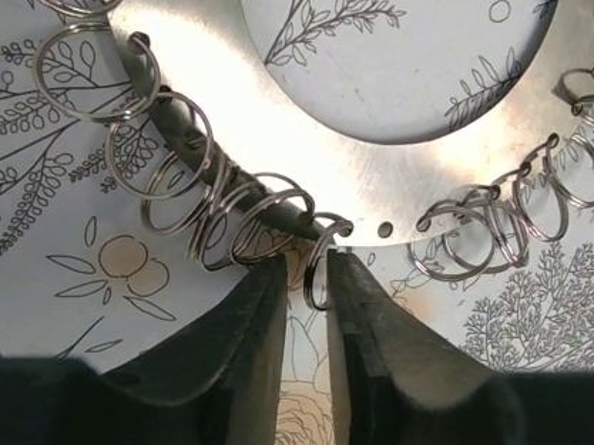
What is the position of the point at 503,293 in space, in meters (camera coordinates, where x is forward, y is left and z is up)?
(0.184, -0.062, -0.021)

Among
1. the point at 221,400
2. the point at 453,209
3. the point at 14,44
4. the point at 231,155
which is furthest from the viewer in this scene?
the point at 453,209

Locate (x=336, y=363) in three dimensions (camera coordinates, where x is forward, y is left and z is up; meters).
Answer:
(0.147, -0.010, -0.033)

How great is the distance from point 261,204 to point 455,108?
5.7 centimetres

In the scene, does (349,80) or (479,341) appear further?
(479,341)

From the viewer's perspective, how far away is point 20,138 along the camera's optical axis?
0.123m

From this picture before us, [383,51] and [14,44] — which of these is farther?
[383,51]

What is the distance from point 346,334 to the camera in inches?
3.66

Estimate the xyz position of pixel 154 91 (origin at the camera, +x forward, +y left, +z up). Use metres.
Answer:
(0.127, 0.030, 0.027)

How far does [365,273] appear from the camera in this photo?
4.97 inches

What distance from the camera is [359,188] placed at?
0.153 m

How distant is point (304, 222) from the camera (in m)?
0.150

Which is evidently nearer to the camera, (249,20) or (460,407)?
(460,407)

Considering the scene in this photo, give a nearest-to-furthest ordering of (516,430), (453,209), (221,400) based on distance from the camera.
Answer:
(516,430)
(221,400)
(453,209)

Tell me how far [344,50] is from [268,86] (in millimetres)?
20

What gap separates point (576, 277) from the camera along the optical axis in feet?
0.633

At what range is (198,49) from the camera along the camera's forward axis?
0.415ft

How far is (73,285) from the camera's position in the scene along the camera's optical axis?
137 millimetres

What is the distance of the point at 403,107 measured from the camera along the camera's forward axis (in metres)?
0.150

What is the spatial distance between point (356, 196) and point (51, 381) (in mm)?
124

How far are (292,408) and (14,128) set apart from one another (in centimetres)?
10.1

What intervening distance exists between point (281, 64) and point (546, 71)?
0.073m

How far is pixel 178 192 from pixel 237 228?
0.017m
